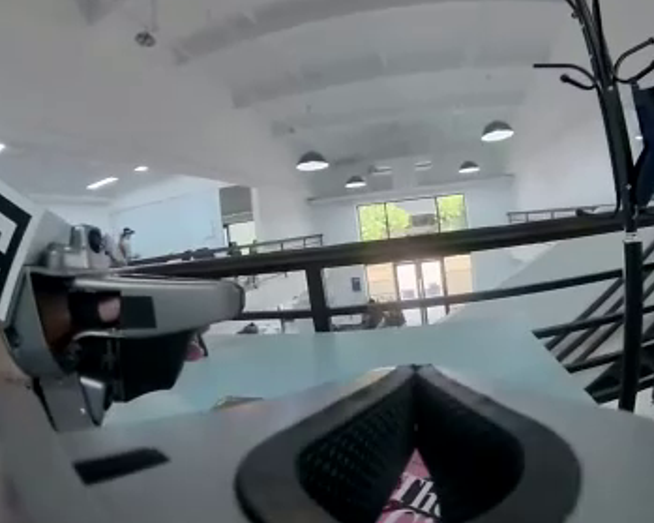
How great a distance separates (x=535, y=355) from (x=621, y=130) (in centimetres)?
57.1

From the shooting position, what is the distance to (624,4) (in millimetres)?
1095

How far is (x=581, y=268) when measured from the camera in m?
1.823

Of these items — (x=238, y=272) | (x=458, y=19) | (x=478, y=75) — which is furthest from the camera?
(x=478, y=75)

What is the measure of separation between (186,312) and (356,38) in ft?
14.160

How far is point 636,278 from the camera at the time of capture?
400mm

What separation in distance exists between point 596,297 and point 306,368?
273.9 cm

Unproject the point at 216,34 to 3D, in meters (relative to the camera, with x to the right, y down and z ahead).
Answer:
(-1.667, -2.871, 3.132)

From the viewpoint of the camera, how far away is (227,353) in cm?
88.2

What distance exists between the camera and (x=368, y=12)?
2652mm

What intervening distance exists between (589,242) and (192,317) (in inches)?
114.23

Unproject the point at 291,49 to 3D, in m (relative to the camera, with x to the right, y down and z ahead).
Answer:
(-0.684, -2.959, 3.496)

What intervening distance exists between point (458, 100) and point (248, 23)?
3.778 meters

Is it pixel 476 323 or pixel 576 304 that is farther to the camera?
pixel 576 304

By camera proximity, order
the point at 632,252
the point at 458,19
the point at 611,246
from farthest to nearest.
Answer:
the point at 458,19 → the point at 611,246 → the point at 632,252

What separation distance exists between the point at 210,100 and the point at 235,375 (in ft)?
16.508

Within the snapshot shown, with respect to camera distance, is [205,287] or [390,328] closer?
[205,287]

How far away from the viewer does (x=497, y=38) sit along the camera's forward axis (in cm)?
271.4

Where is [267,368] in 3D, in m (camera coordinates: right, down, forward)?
(-0.162, 0.275, 0.746)

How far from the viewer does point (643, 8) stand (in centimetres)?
90.3

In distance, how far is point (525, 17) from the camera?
7.212 feet

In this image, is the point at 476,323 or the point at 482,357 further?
the point at 476,323

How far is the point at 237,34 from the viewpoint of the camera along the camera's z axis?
3.165m
